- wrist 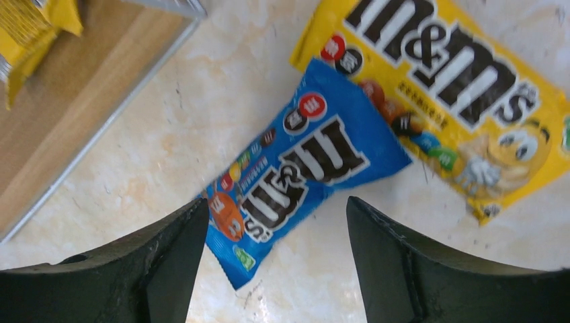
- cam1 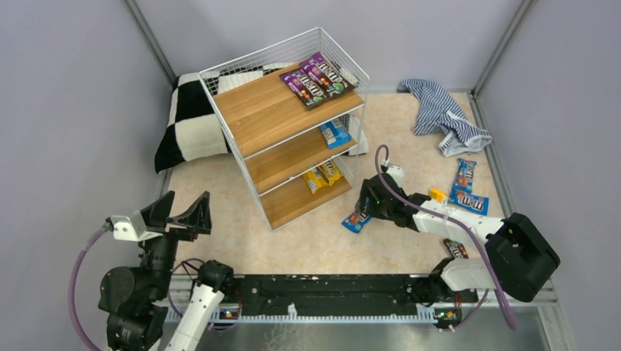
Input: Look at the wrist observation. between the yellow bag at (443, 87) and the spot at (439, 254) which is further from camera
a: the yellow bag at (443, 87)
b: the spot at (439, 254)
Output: a
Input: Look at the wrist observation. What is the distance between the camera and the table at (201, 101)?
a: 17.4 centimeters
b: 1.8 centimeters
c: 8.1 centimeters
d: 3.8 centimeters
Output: a
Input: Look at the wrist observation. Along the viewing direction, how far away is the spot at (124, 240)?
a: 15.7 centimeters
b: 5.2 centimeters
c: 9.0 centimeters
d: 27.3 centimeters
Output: c
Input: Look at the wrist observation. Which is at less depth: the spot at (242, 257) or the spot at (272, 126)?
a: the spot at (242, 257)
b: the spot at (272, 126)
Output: b
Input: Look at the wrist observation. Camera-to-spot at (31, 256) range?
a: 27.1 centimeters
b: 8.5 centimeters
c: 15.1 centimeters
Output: a
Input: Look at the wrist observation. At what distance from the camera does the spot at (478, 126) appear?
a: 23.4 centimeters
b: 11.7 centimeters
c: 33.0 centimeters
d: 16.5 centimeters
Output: b
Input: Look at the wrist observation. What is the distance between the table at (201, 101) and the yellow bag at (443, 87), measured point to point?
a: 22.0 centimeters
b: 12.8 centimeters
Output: b
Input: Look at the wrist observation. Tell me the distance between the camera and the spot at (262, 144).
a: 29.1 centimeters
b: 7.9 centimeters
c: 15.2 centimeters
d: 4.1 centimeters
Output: c
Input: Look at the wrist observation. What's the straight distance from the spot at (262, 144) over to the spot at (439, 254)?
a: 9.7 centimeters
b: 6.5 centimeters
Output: a
